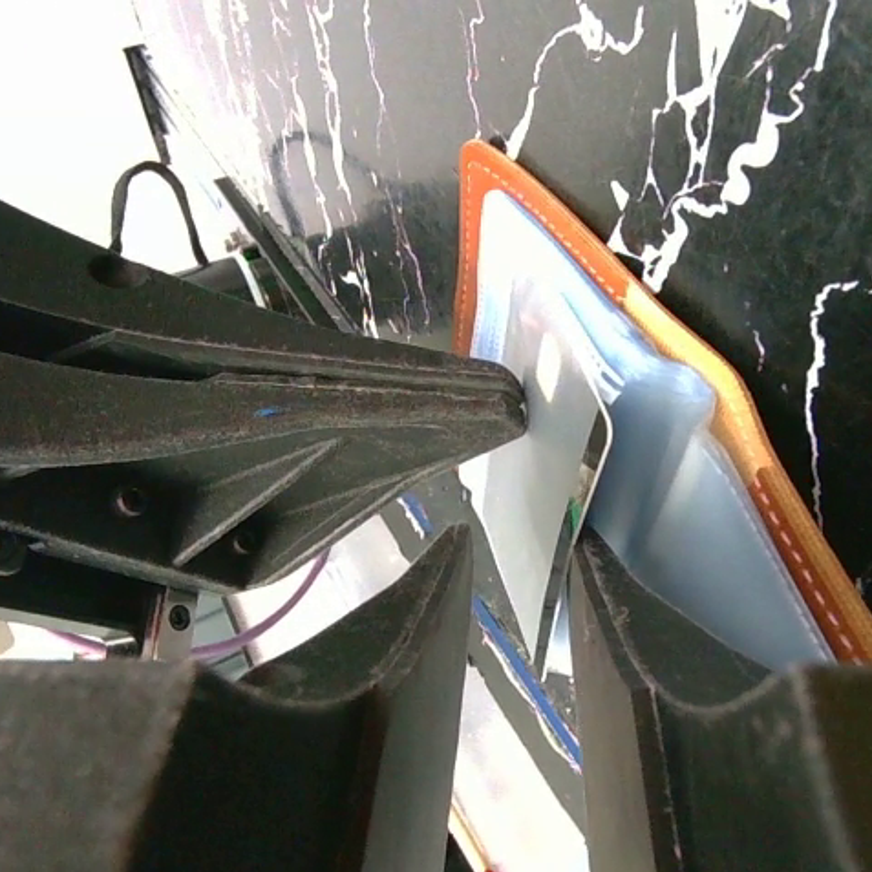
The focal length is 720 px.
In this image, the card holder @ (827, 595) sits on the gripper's right.
